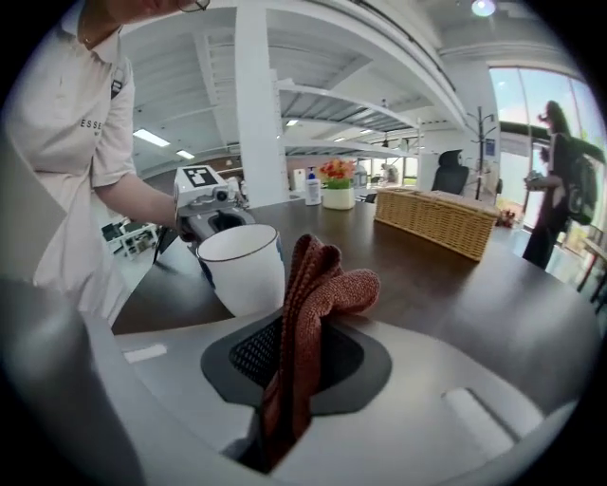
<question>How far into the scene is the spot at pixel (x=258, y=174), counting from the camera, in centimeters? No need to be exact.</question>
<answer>85</answer>
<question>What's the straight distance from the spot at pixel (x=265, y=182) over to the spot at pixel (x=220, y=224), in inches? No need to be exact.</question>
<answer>30</answer>
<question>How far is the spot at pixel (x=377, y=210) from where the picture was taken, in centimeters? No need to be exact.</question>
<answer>41</answer>
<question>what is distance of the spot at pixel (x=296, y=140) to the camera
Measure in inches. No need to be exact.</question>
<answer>38</answer>
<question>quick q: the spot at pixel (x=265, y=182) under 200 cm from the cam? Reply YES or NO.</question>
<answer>YES</answer>
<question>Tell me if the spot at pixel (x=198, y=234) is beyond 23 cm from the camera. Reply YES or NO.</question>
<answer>NO</answer>
